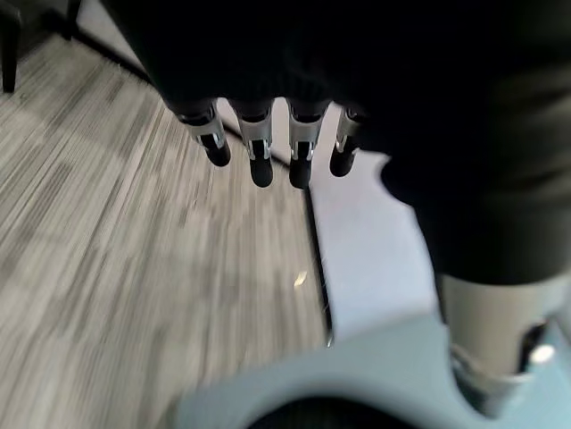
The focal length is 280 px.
Q: How far from the camera would you say the surface at <227, 288> is? Tell me briefly.
A: Close to 30.8 inches.
Q: The surface at <183, 214> vs the surface at <64, 240>, which is nearer the lens? Tell me briefly.
A: The surface at <64, 240> is closer.
Q: Check which of the surface at <136, 244> and the surface at <535, 365> is farther from the camera. Tell me briefly.
A: That's the surface at <136, 244>.
Q: Guess how far the surface at <256, 350> is from the lens. Tell me briefly.
A: About 29.5 inches from the camera.
